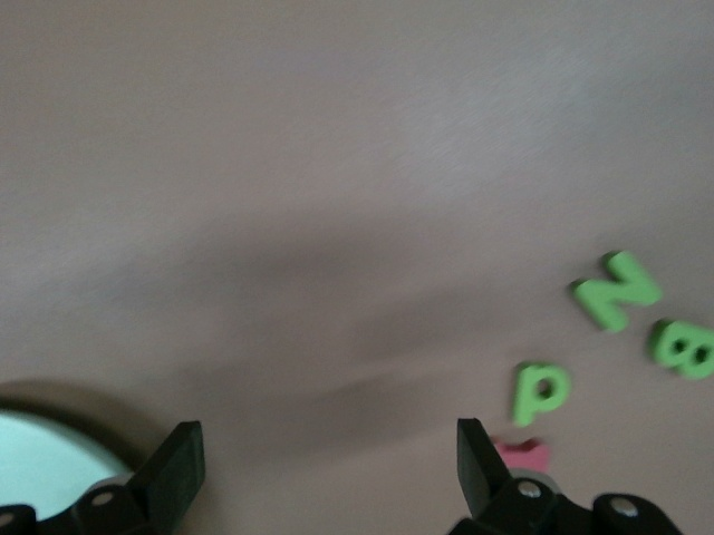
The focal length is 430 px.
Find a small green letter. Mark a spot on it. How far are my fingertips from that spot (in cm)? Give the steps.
Where the fingertips would meet: pixel (330, 426), depth: about 16.4 cm
Small green letter: pixel (541, 383), depth: about 22.2 cm
Ahead = object depth - fingertip depth = 22.2 - 16.4 = 5.8 cm
Right of the fingertips: about 10.5 cm
Down from the fingertips: about 0.0 cm
Total distance = sqrt(ahead^2 + right^2 + down^2) = sqrt(5.8^2 + 10.5^2 + 0.0^2) = 12.0 cm
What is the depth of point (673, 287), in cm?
21.4
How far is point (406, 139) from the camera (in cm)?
20.6
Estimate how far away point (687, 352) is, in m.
0.214
